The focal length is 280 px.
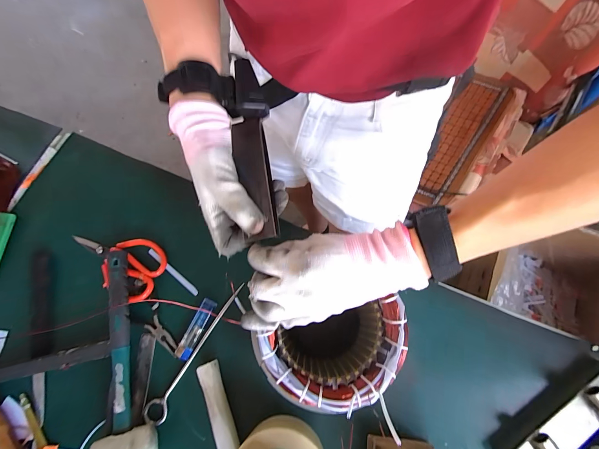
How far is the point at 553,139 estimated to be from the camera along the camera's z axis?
0.211 m

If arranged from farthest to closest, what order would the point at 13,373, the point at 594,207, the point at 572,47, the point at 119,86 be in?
the point at 119,86 > the point at 572,47 > the point at 13,373 > the point at 594,207

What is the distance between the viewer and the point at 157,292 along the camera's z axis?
0.431 m

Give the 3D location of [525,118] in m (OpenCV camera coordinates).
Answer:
(0.623, -0.292, 0.784)

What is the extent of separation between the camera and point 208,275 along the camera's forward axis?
0.452 metres

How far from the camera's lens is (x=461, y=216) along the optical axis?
21.1cm

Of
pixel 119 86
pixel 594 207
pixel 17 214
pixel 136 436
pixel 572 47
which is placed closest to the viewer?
pixel 594 207

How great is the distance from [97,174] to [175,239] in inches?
7.36

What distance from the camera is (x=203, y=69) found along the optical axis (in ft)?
0.908

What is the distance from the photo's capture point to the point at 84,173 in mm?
502

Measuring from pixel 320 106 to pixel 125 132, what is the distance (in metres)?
1.516

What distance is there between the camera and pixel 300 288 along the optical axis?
0.225 meters

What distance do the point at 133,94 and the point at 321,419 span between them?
1.805m

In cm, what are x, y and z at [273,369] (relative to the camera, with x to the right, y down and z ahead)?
(-2.3, 13.0, 25.5)

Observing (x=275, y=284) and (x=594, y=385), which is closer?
(x=275, y=284)

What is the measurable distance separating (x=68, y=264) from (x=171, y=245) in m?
0.161

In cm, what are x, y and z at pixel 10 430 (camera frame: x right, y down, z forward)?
(-38.4, 27.4, 37.9)

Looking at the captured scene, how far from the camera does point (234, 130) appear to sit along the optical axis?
0.969 feet

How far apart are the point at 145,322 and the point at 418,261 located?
40.5cm

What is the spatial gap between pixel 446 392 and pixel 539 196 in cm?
34.0

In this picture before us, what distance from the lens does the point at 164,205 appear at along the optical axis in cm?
50.1

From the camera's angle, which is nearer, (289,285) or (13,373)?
(289,285)

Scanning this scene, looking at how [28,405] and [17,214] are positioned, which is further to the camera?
[17,214]
